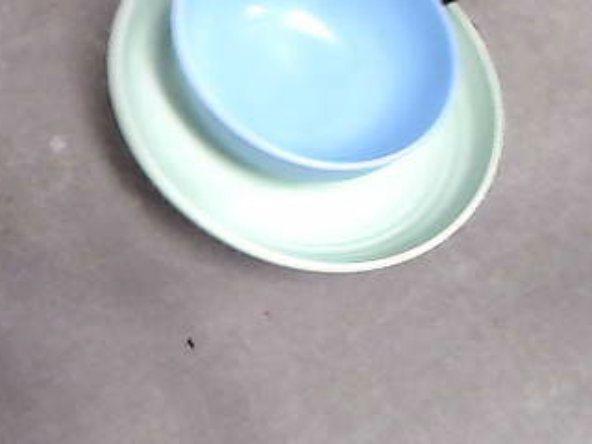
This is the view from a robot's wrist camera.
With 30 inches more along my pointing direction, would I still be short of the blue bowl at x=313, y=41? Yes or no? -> No
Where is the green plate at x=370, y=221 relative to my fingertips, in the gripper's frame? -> Right by 1.5 inches, down by 3.6 inches, forward by 12.3 inches
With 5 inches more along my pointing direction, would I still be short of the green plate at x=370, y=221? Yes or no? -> Yes
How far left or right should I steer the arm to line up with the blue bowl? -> Right by 0.3 inches
